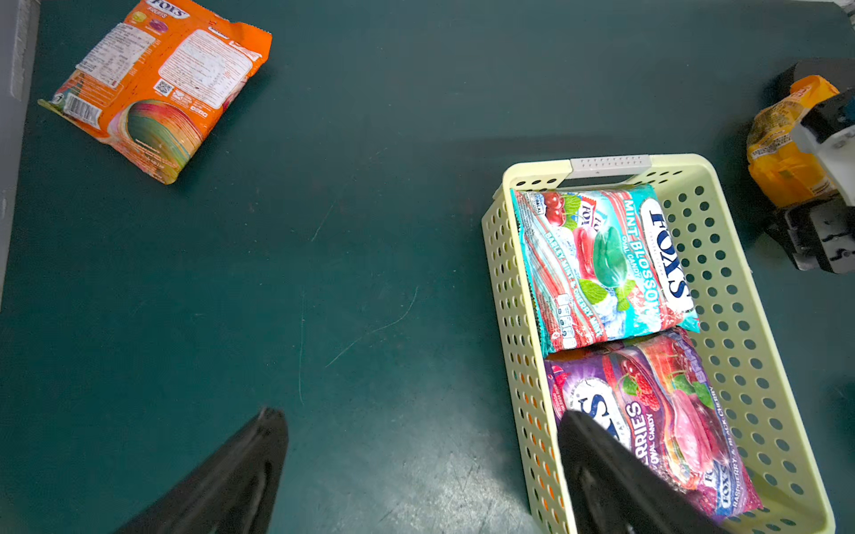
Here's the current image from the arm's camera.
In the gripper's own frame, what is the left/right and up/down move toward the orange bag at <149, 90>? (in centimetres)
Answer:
Left 25.1cm; up 9.4cm.
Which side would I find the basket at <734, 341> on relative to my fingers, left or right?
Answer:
Right.
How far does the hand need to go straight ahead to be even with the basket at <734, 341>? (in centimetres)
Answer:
About 14.4cm.
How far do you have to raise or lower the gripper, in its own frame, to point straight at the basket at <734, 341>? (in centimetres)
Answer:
Down 9.5cm.
